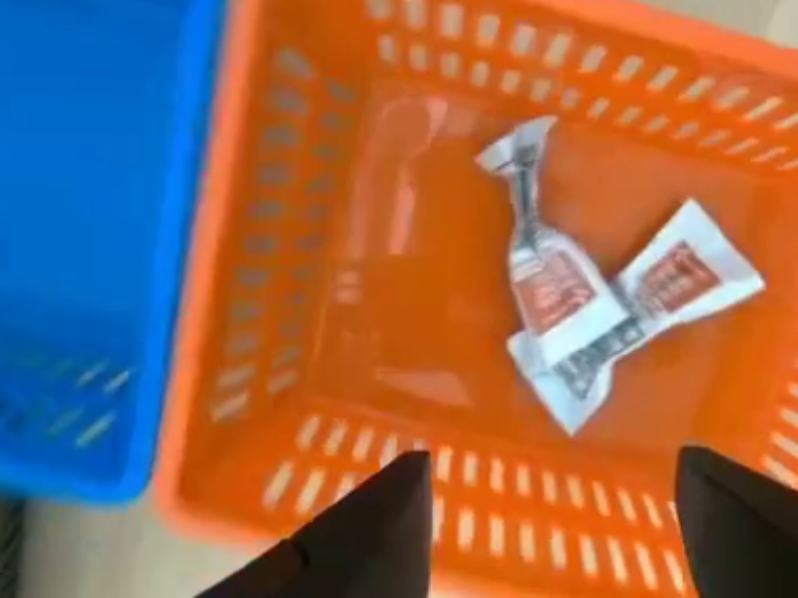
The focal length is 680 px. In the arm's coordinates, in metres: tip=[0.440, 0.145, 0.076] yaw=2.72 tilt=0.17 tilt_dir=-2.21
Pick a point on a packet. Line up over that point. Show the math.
Packet: at (572, 311)
Going straight down, the gripper lands at: (515, 375)
Gap right in the picture ≈ 0.012 m
Gap up in the picture ≈ 0.019 m
Picture right, in the arm's axes = (cos(yaw), sin(yaw)) = (cos(2.72), sin(2.72)) = (-0.912, 0.409)
Picture up, in the arm's axes = (-sin(yaw), cos(yaw)) = (-0.409, -0.912)
Move = gap right · picture right + gap up · picture up = 0.012 · (-0.912, 0.409) + 0.019 · (-0.409, -0.912) = (-0.019, -0.012) m
Target = tip + move = (0.440, 0.145) + (-0.019, -0.012) = (0.421, 0.133) m
Length of the move = √((-0.019)² + (-0.012)²) = 0.022 m
Lined up before the move (within 0.02 m)? 0.022 ≥ 0.02, so no
